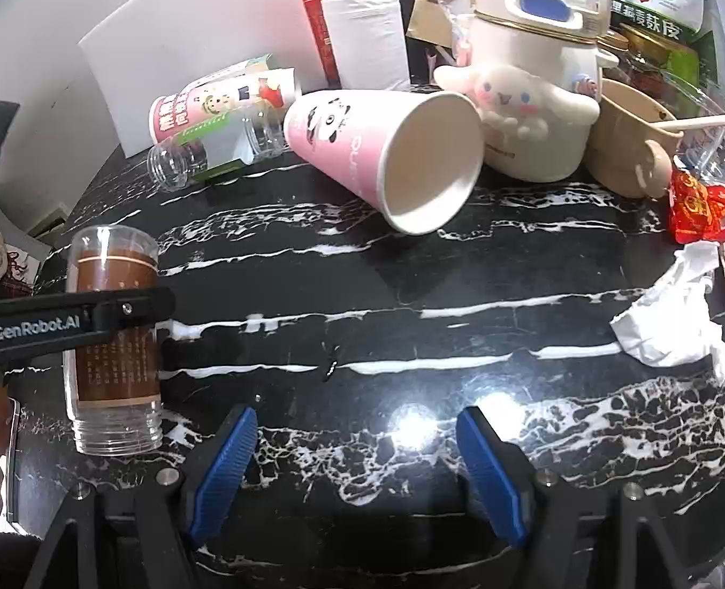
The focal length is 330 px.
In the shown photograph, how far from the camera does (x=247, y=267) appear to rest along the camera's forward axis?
22.2cm

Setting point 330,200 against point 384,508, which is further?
point 330,200

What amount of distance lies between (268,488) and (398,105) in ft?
0.678

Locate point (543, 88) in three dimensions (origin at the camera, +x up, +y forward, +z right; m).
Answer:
(0.116, 0.135, 0.100)

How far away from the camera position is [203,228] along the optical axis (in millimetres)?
258

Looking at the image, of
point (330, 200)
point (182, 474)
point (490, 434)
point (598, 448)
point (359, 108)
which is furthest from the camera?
point (330, 200)

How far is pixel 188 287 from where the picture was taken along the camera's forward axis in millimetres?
223

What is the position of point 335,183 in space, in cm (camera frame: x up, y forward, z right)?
(9.0, 25.5, -2.1)

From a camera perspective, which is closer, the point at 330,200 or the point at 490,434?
the point at 490,434

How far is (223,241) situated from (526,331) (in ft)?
0.732

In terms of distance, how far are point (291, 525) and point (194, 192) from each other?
0.305 meters

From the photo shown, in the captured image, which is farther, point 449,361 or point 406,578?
point 449,361

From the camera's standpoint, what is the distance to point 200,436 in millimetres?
161

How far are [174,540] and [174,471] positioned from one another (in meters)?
0.025

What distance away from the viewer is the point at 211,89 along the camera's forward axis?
279 millimetres

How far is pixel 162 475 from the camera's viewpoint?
66mm

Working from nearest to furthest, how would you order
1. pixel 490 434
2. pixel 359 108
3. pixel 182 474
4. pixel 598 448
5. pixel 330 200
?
pixel 182 474 < pixel 490 434 < pixel 598 448 < pixel 359 108 < pixel 330 200

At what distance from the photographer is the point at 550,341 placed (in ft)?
0.518

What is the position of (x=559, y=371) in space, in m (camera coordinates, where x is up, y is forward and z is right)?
(-0.038, 0.148, 0.105)

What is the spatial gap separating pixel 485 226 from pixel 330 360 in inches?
5.24

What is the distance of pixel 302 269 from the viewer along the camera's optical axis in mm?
211

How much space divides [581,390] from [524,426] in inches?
1.55

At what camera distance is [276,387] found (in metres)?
0.171
